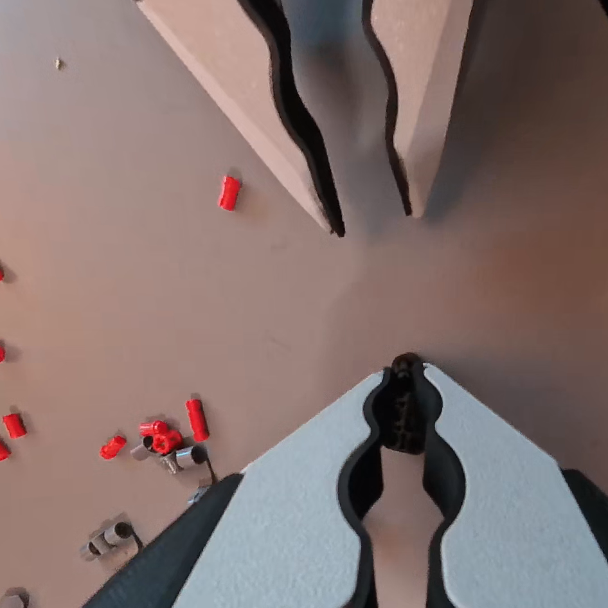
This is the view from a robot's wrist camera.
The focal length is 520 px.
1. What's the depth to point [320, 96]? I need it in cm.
18.0
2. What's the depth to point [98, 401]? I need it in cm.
22.3
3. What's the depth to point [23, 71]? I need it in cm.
22.9
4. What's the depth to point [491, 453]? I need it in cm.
9.0
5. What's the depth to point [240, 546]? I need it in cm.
7.6
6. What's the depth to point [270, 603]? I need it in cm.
6.5
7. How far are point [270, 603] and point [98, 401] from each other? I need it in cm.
17.4
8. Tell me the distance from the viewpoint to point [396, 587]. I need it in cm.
16.8
